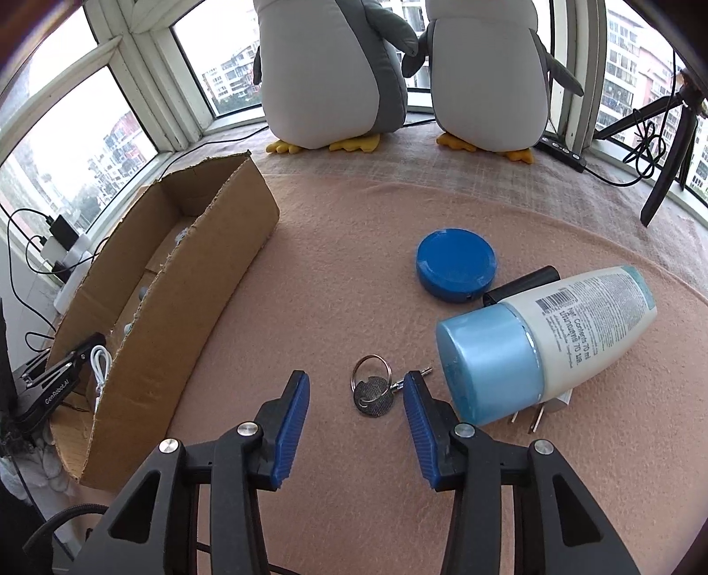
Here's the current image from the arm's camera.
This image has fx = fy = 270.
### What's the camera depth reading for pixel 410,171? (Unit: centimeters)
The depth of pixel 410,171 is 22.7cm.

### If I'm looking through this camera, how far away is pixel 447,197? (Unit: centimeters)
The camera is separated from pixel 447,197 by 19.6cm.

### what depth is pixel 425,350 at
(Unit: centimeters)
The camera sees pixel 425,350 at a depth of 14.3cm.

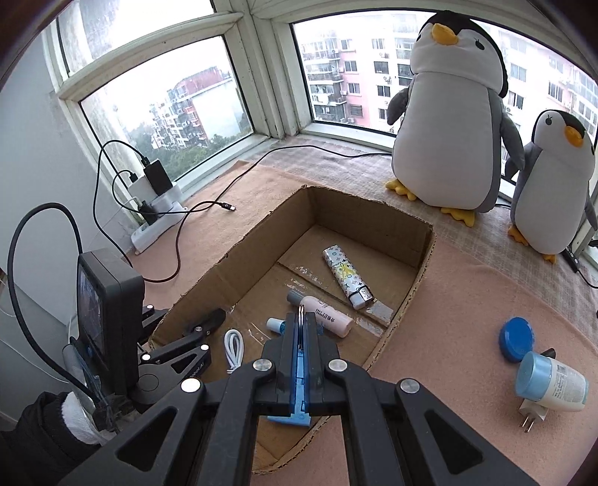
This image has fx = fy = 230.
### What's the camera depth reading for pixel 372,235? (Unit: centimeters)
The depth of pixel 372,235 is 25.9cm.

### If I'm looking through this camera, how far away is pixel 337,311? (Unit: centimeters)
The camera is separated from pixel 337,311 by 21.1cm.

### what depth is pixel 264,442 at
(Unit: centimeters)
The camera sees pixel 264,442 at a depth of 15.8cm.

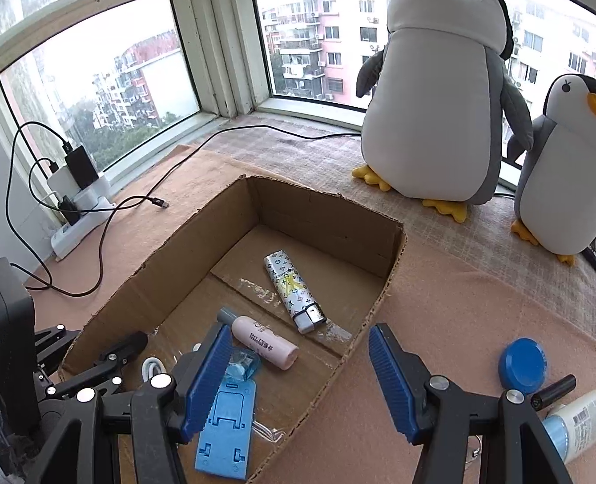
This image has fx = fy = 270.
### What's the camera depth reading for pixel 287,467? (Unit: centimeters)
The depth of pixel 287,467 is 14.3cm.

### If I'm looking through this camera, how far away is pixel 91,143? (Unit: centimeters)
The camera is separated from pixel 91,143 by 38.6cm.

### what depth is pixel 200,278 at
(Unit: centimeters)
The camera sees pixel 200,278 at a depth of 25.7cm.

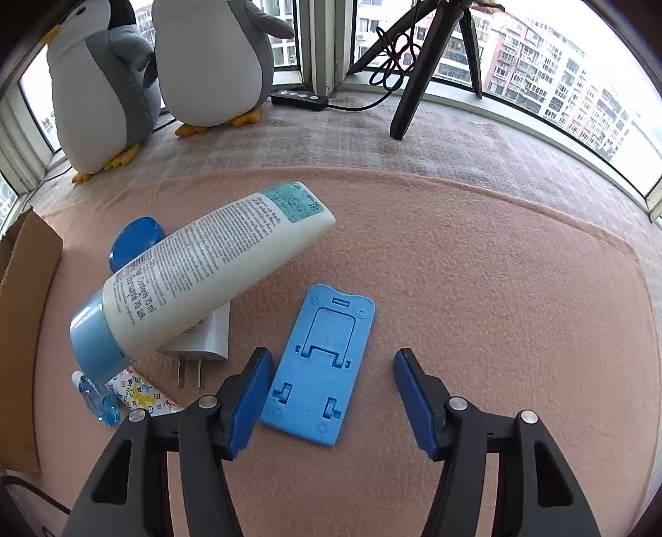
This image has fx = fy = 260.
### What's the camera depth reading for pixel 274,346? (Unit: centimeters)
The depth of pixel 274,346 is 12.7cm.

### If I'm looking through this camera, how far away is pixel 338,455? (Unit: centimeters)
The camera is separated from pixel 338,455 by 10.4cm.

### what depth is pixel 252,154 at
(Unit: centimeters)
The camera sees pixel 252,154 at a depth of 19.5cm.

